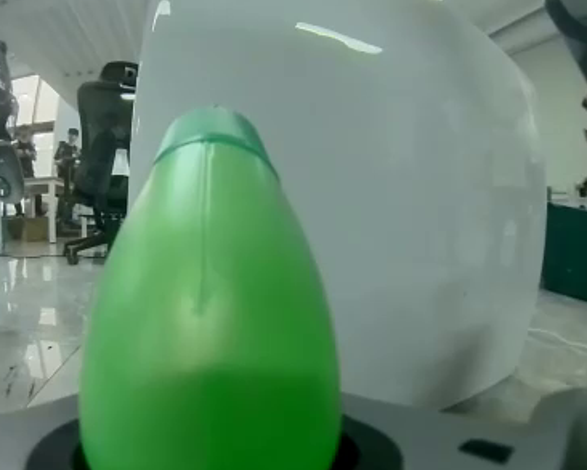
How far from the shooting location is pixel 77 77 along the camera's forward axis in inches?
108.80

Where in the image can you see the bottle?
(207, 326)

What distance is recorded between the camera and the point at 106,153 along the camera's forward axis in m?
1.034

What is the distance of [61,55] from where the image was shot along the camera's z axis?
6.986 feet

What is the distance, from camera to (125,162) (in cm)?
110.5

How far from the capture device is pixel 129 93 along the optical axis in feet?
3.441

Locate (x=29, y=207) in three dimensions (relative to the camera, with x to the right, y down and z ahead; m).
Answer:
(-3.786, -0.534, 2.208)

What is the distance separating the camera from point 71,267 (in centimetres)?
91.1

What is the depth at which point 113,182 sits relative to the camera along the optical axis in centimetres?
105.0

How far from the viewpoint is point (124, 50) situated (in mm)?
2583
